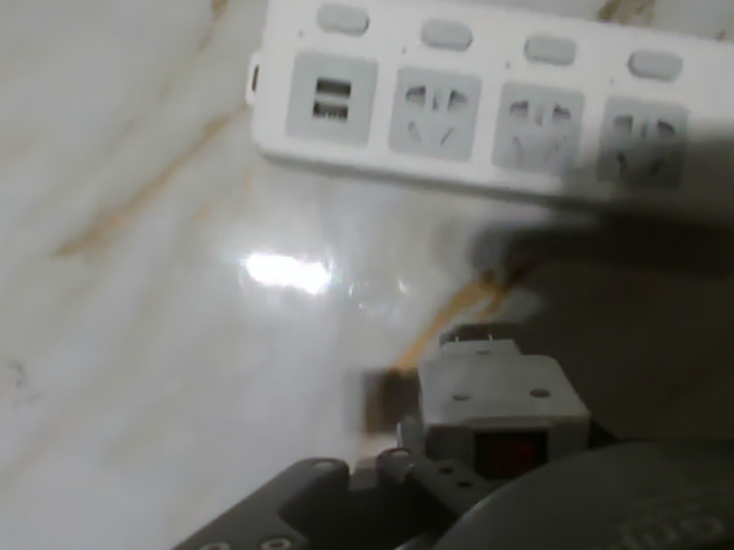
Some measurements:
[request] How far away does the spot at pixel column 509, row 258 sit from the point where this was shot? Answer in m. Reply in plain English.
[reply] From the lens, the spot at pixel column 509, row 258 is about 0.310 metres away.
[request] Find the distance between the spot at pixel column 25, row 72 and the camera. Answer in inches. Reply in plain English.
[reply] The spot at pixel column 25, row 72 has a depth from the camera of 12.3 inches.
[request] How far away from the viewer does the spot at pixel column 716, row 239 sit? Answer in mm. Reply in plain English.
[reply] Seen from the camera, the spot at pixel column 716, row 239 lies at a depth of 309 millimetres.
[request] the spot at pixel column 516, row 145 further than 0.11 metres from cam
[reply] yep
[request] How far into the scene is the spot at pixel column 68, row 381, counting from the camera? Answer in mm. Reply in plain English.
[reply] Measured from the camera, the spot at pixel column 68, row 381 is 312 millimetres away.
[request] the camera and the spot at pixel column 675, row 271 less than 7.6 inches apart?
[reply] nope
